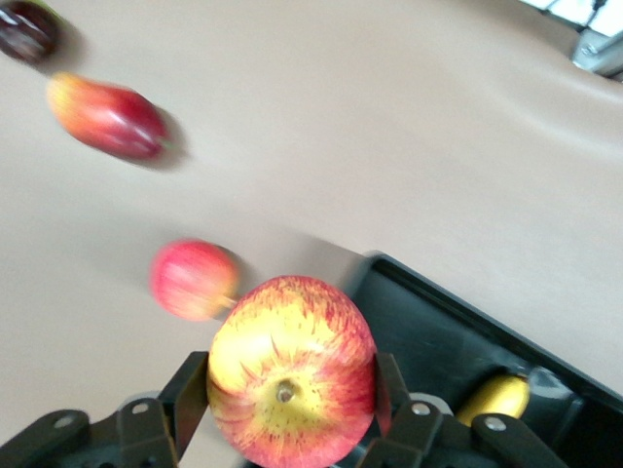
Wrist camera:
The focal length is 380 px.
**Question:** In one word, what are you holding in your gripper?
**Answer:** Apple

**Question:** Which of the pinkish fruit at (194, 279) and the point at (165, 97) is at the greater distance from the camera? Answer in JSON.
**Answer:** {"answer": "point at (165, 97)"}

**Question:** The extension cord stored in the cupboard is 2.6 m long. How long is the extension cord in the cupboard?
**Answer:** The extension cord is 2.6 m long.

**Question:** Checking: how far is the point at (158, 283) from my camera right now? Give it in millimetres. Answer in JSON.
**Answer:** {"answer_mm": 349}

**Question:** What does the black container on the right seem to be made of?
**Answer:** It seems to be made of plastic.

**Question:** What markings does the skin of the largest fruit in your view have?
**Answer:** Red streaks over yellow

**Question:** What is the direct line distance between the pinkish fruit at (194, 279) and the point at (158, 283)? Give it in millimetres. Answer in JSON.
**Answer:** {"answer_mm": 36}

